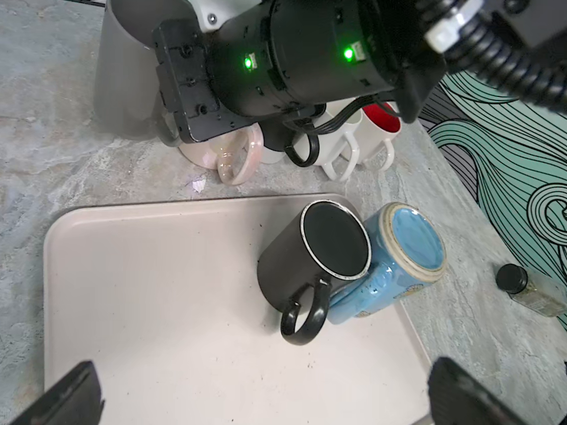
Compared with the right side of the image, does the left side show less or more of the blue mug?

less

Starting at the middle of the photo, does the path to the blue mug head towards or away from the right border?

towards

